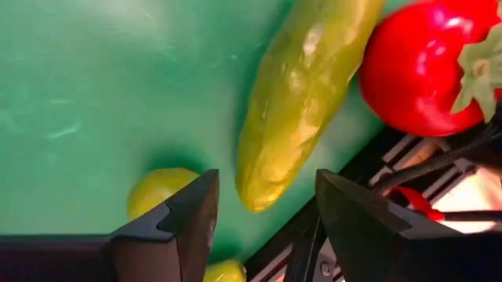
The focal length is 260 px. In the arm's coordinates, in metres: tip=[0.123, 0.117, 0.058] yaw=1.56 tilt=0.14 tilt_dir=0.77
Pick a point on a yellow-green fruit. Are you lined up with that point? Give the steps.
Yellow-green fruit: pixel (157, 192)
Where the gripper would land: (262, 142)
Gap right in the picture ≈ -0.061 m
Gap up in the picture ≈ -0.027 m
Picture right, in the arm's axes = (cos(yaw), sin(yaw)) = (cos(1.56), sin(1.56)) = (0.011, 1.000)
Picture up, in the arm's axes = (-sin(yaw), cos(yaw)) = (-1.000, 0.011)
Move = gap right × picture right + gap up × picture up = -0.061 × (0.011, 1.000) + (-0.027) × (-1.000, 0.011) = (0.026, -0.061) m
Goal = tip + move = (0.123, 0.117) + (0.026, -0.061) = (0.149, 0.056) m
Distance to move = √(0.026² + (-0.061)²) = 0.066 m
Lined up (within 0.02 m)? 0.066 ≥ 0.02, so no
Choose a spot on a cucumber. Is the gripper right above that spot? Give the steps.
Cucumber: pixel (305, 93)
Where the gripper would land: (262, 142)
Gap right in the picture ≈ 0.022 m
Gap up in the picture ≈ 0.028 m
Picture right, in the arm's axes = (cos(yaw), sin(yaw)) = (cos(1.56), sin(1.56)) = (0.011, 1.000)
Picture up, in the arm's axes = (-sin(yaw), cos(yaw)) = (-1.000, 0.011)
Move = gap right × picture right + gap up × picture up = 0.022 × (0.011, 1.000) + 0.028 × (-1.000, 0.011) = (-0.028, 0.022) m
Goal = tip + move = (0.123, 0.117) + (-0.028, 0.022) = (0.095, 0.139) m
Distance to move = √((-0.028)² + 0.022²) = 0.036 m
Lined up (within 0.02 m)? 0.036 ≥ 0.02, so no
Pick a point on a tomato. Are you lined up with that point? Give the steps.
Tomato: pixel (424, 63)
Where the gripper would land: (262, 142)
Gap right in the picture ≈ 0.079 m
Gap up in the picture ≈ 0.044 m
Picture right, in the arm's axes = (cos(yaw), sin(yaw)) = (cos(1.56), sin(1.56)) = (0.011, 1.000)
Picture up, in the arm's axes = (-sin(yaw), cos(yaw)) = (-1.000, 0.011)
Move = gap right × picture right + gap up × picture up = 0.079 × (0.011, 1.000) + 0.044 × (-1.000, 0.011) = (-0.043, 0.079) m
Goal = tip + move = (0.123, 0.117) + (-0.043, 0.079) = (0.080, 0.196) m
Distance to move = √((-0.043)² + 0.079²) = 0.090 m
Lined up (within 0.02 m)? 0.090 ≥ 0.02, so no
